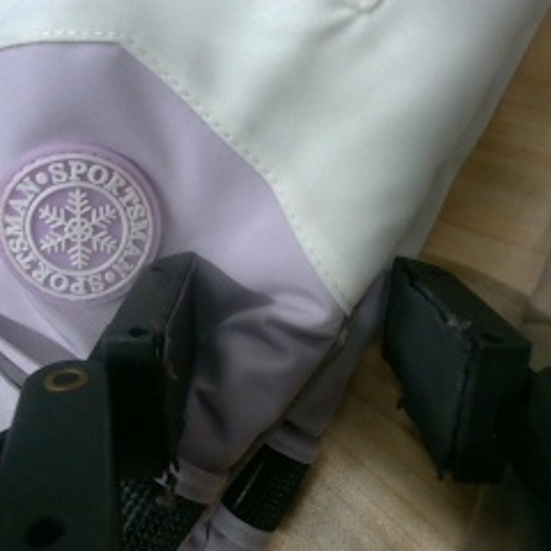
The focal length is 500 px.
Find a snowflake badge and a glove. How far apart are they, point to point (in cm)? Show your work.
Snowflake badge: at (76, 200), depth: about 9.0 cm
Glove: at (244, 132), depth: about 8.9 cm
Difference in the image plane: about 3.2 cm
Depth difference = 9.0 - 8.9 = 0.1 cm
Total distance = sqrt(difference in the image plane^2 + depth difference^2) = sqrt(3.2^2 + 0.1^2) = 3.2 cm
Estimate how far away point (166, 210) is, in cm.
9.3
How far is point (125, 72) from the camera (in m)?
0.09
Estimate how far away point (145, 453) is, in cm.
7.6
